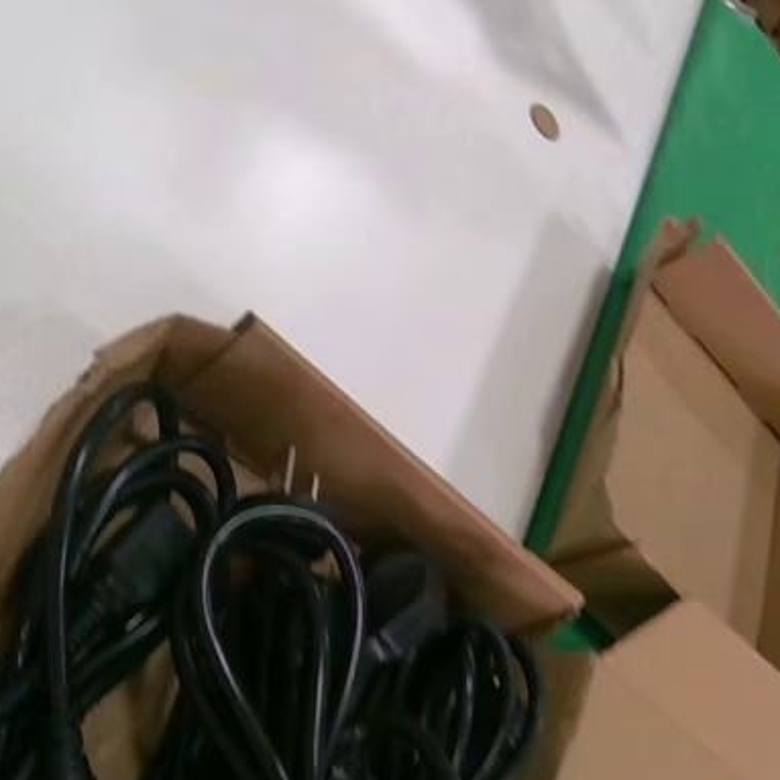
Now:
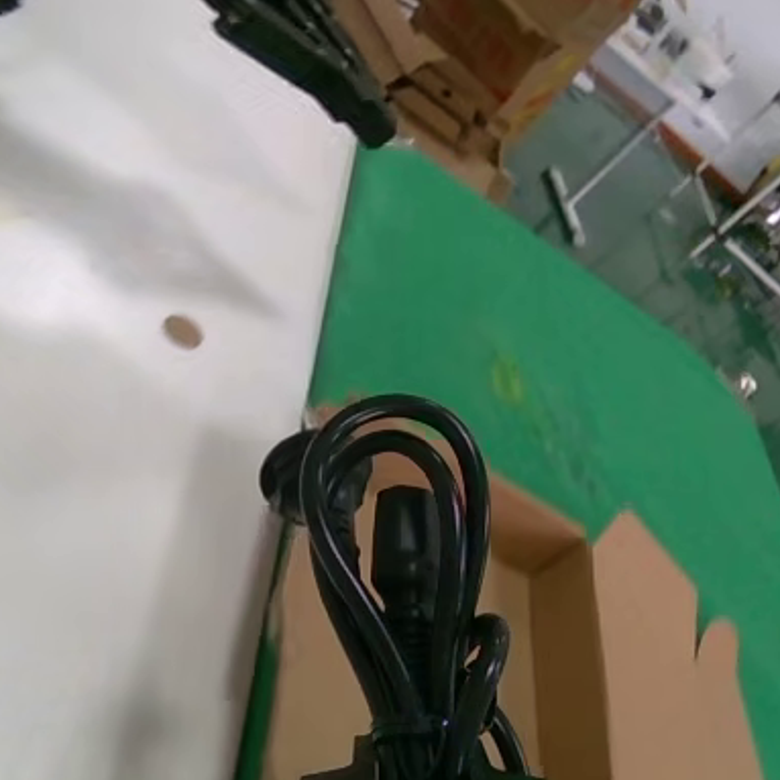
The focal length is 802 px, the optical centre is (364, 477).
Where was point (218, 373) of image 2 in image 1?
[567, 170]
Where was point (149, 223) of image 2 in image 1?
[530, 13]
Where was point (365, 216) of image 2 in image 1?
[703, 73]
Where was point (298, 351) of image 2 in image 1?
[630, 176]
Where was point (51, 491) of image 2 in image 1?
[436, 217]
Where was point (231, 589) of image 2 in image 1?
[554, 354]
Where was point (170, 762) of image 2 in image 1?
[494, 469]
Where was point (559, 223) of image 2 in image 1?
out of view
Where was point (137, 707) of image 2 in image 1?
[477, 416]
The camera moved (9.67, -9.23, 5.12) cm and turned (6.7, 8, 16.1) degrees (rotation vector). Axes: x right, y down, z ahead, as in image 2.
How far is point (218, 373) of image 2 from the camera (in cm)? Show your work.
Match in image 1: (567, 170)
Lens distortion: small
With the camera's turn undone = (567, 170) rotated by (-6.7, -8, -16.1) degrees = (373, 251)
Disparity in x = 373 - 218 = 155 px
Pixels from centre = 373 - 364 = 9 px
Depth = (focal length × move right - pixels from centre × move ahead) / disparity = (802 × 9.67 - 9 × 5.12) / 155 = (7755.34 - 46.08) / 155 = 7709.26 / 155 = 49.7 cm
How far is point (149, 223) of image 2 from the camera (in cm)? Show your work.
Match in image 1: (530, 13)
Lens distortion: small
With the camera's turn undone = (530, 13) rotated by (-6.7, -8, -16.1) degrees = (298, 122)
Disparity in x = 298 - 149 = 149 px
Pixels from centre = 298 - 364 = -66 px
Depth = (focal length × move right - pixels from centre × move ahead) / disparity = (802 × 9.67 - (-66) × 5.12) / 149 = (7755.34 - (-337.92)) / 149 = 8093.26 / 149 = 54.3 cm
